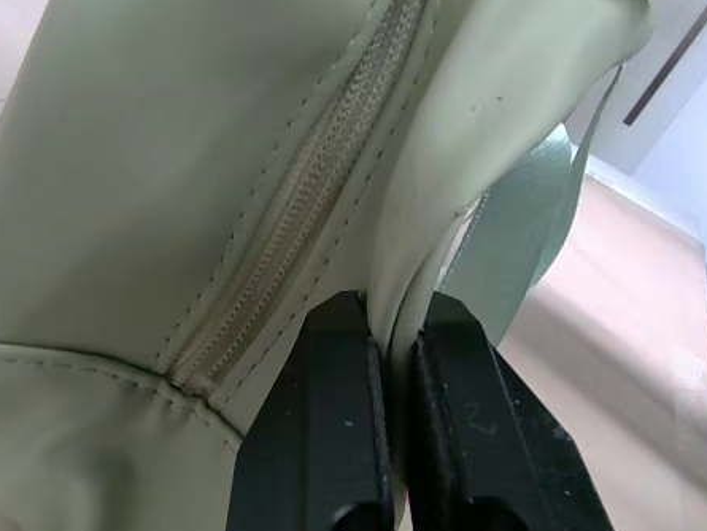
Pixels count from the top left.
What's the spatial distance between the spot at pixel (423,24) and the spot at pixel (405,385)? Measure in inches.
2.0

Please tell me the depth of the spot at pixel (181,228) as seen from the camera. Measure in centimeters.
9.9

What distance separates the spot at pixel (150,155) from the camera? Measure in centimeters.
9.4

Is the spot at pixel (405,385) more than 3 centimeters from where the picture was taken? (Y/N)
Y

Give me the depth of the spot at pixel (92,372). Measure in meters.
0.110

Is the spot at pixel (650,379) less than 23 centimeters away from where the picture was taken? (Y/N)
N

